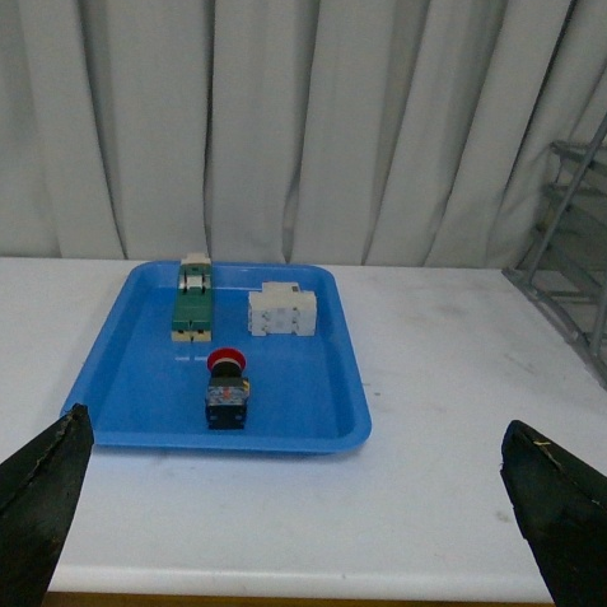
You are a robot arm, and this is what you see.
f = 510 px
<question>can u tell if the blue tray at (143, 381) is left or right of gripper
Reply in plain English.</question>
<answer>With respect to the fingers, the blue tray at (143, 381) is located on the left.</answer>
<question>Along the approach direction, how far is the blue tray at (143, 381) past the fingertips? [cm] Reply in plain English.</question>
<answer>Depth-wise, along the approach, the blue tray at (143, 381) lies in front of the fingers by 33.4 cm.</answer>
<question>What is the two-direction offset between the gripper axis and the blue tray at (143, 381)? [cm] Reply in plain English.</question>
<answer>In the gripper frame, pointing the fingers straight at the blue tray at (143, 381) calls for a shift of 10.9 cm to the left and 25.3 cm down.</answer>
